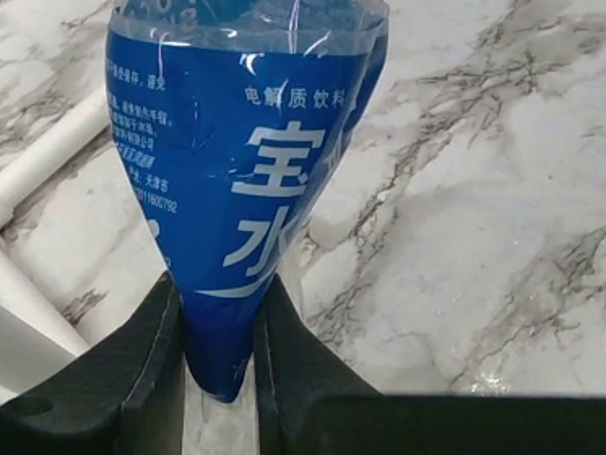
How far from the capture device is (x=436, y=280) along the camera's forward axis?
382mm

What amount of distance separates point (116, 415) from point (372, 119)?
15.29 inches

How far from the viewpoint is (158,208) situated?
11.1cm

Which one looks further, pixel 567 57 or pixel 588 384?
pixel 567 57

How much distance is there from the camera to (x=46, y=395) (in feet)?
0.25

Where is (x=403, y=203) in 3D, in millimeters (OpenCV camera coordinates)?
(63, -15, 407)

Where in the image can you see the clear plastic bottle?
[244,213]

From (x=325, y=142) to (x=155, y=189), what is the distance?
0.101ft

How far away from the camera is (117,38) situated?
0.10 meters

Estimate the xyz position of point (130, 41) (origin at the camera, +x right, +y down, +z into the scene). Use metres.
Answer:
(-0.028, -0.031, 0.102)

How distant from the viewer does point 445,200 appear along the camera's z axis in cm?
40.4

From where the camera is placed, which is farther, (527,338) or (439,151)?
(439,151)

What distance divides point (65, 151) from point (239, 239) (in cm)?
37.6

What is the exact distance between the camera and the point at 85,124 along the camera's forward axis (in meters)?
0.45

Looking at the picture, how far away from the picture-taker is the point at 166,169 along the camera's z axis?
106mm

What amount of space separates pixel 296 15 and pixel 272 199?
30 mm

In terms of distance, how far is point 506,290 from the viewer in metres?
0.37

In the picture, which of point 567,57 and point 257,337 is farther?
point 567,57
